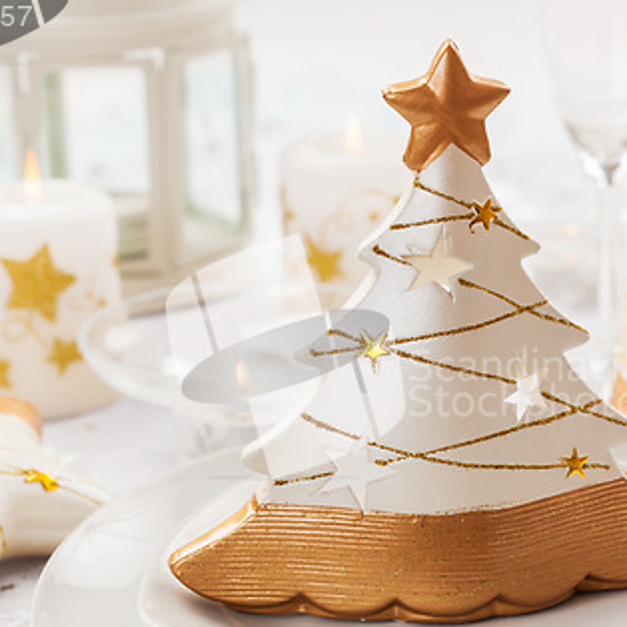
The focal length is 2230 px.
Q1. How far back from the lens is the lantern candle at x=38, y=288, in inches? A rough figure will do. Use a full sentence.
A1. The lantern candle at x=38, y=288 has a depth from the camera of 40in.

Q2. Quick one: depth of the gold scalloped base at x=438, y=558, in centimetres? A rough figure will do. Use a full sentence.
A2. From where the picture was taken, the gold scalloped base at x=438, y=558 is about 71cm away.

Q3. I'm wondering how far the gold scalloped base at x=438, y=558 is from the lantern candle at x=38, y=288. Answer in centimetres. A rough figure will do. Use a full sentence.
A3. In the real scene, the lantern candle at x=38, y=288 and the gold scalloped base at x=438, y=558 are separated by 36cm, point to point.

